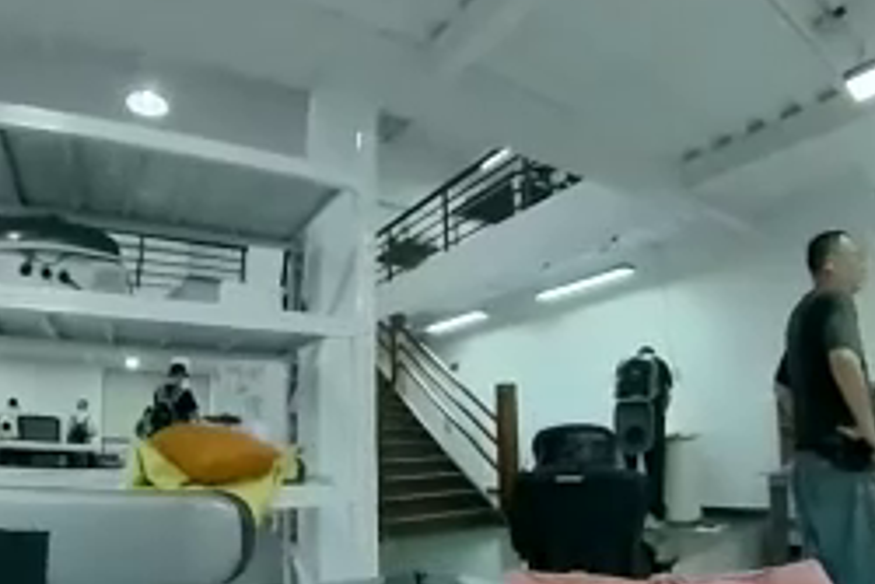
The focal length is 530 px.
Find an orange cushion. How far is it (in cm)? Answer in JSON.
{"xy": [204, 449], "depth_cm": 108.9}
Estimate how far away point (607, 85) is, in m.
2.57
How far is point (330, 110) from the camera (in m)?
2.06
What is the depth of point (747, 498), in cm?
368.8
